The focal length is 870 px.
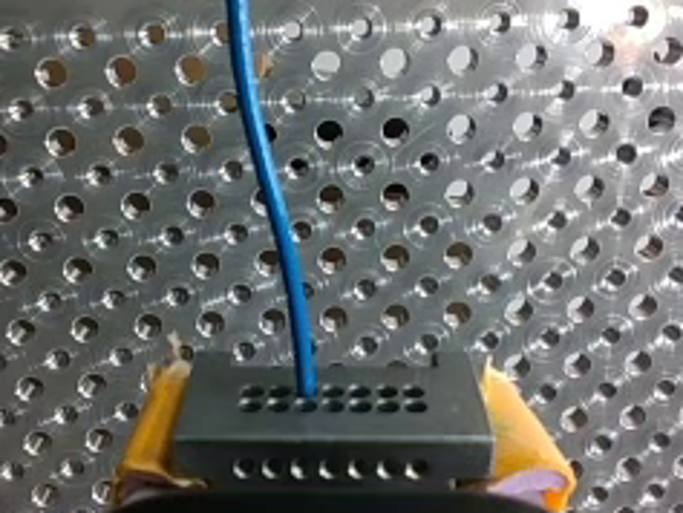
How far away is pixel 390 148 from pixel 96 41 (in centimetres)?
9.1

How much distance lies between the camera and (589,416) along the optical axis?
297 mm

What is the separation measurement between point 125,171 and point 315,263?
6.5cm

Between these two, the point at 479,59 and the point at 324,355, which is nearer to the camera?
the point at 479,59

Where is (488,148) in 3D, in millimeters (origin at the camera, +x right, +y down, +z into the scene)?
(45, -33, 266)

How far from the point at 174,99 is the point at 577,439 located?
0.576 ft

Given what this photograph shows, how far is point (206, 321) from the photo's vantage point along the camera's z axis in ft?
0.923

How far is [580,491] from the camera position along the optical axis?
0.306m

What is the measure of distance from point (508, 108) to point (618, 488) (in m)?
0.141

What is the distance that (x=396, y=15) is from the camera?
0.252 m

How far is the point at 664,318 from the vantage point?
0.941 feet

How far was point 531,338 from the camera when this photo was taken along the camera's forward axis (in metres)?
0.287

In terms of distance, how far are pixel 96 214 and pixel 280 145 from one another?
0.199 ft

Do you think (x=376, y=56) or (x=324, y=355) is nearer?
(x=376, y=56)

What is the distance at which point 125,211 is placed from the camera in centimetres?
26.6

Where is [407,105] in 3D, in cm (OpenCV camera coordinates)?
(2.0, -4.5, 26.1)

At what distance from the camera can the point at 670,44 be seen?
0.260 m

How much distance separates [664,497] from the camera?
308 millimetres

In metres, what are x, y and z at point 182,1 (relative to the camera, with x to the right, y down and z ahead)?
(-0.045, -0.072, 0.248)

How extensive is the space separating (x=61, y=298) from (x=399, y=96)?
0.123m
